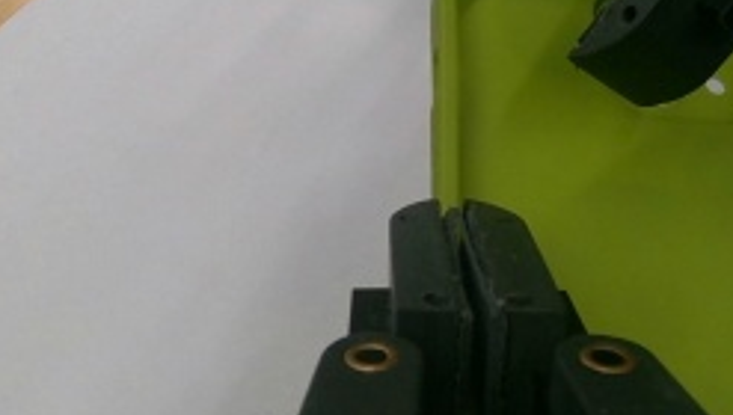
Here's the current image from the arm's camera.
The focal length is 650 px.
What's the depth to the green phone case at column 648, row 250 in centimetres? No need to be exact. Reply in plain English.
Roughly 11 centimeters.

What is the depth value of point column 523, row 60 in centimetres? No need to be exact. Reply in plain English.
About 12 centimeters from the camera.

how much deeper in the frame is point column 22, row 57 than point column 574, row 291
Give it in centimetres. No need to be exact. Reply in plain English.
Something like 26 centimeters.

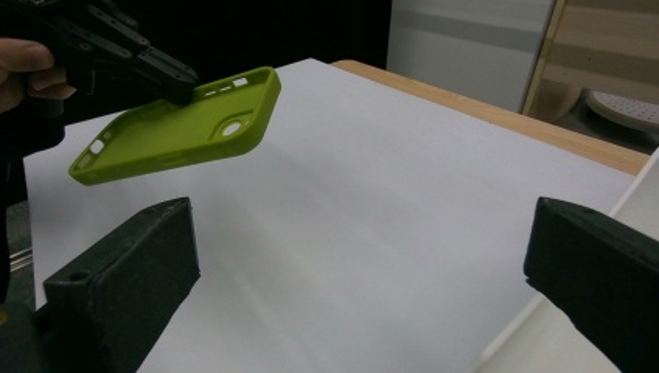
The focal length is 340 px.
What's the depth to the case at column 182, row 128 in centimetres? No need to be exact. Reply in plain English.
Roughly 23 centimeters.

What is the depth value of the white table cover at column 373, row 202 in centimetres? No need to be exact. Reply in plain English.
About 33 centimeters from the camera.

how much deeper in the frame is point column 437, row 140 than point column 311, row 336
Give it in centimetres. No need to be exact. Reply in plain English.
Something like 19 centimeters.

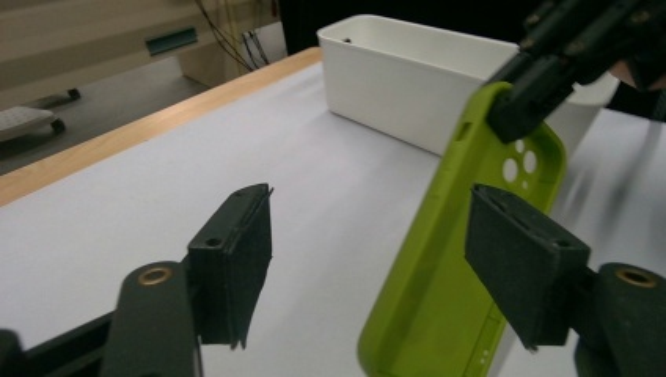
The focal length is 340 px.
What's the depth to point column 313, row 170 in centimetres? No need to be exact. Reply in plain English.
Roughly 35 centimeters.

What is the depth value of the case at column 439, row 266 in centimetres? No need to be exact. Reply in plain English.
About 16 centimeters from the camera.

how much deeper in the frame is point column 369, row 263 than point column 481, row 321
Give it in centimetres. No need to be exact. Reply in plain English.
Something like 8 centimeters.

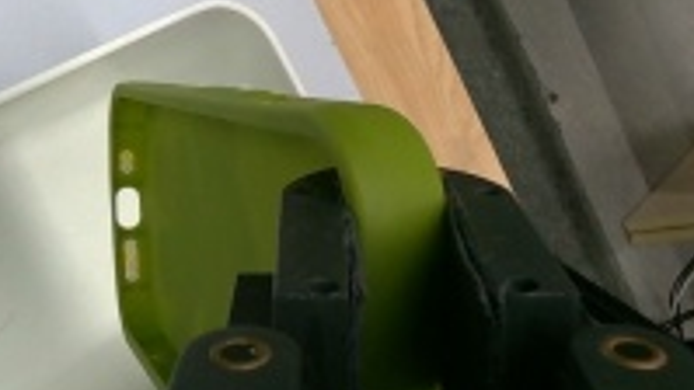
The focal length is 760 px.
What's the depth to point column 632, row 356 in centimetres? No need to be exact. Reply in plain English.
Roughly 7 centimeters.

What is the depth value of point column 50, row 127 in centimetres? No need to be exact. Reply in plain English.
About 29 centimeters from the camera.

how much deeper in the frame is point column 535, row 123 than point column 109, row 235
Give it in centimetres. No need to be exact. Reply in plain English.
Something like 121 centimeters.

